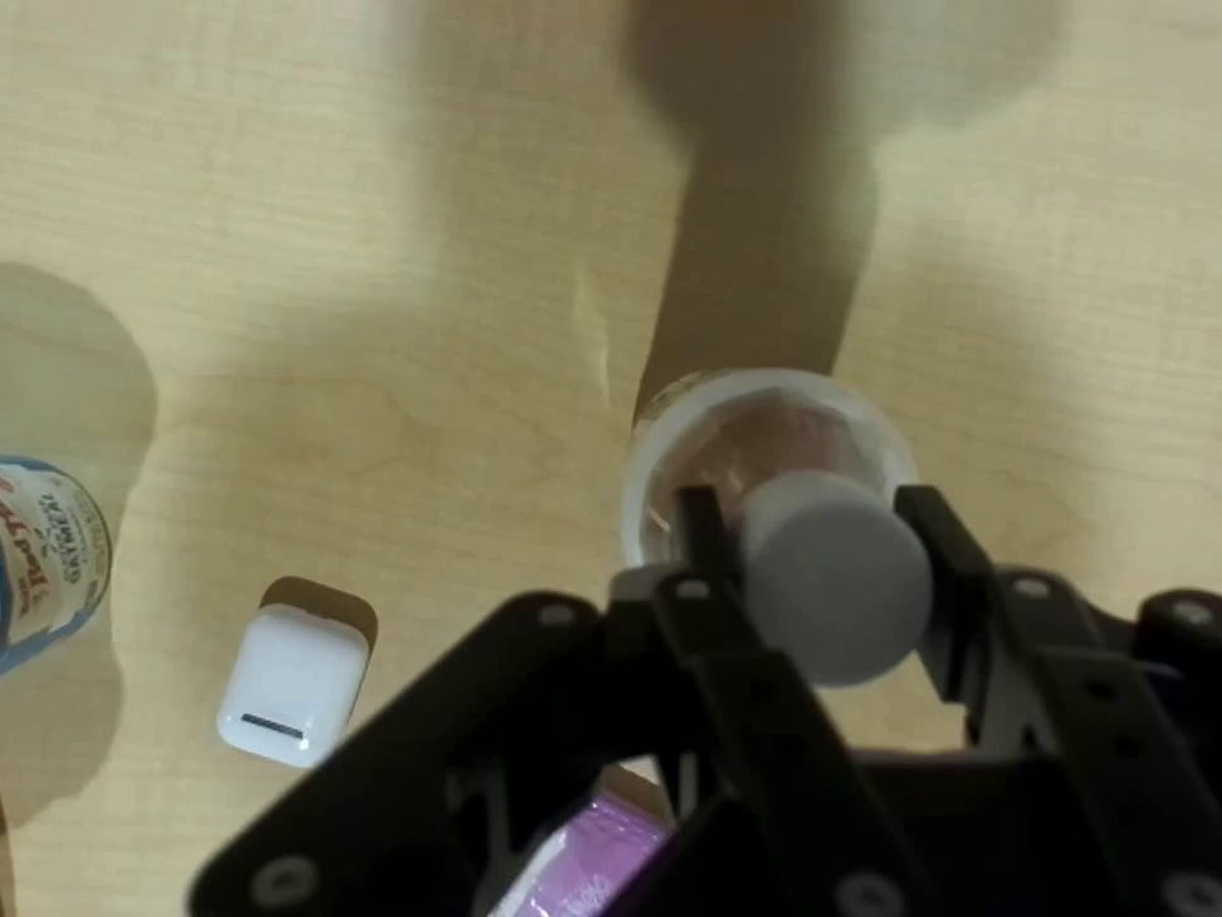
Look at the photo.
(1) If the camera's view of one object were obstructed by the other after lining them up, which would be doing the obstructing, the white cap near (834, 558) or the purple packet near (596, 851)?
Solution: the white cap
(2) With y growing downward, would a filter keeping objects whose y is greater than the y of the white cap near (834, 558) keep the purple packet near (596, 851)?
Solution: yes
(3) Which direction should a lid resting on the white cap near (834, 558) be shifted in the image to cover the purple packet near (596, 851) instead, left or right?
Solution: left
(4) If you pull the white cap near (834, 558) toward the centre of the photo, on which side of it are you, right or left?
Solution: left
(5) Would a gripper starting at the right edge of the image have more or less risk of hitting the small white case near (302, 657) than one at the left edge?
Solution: less
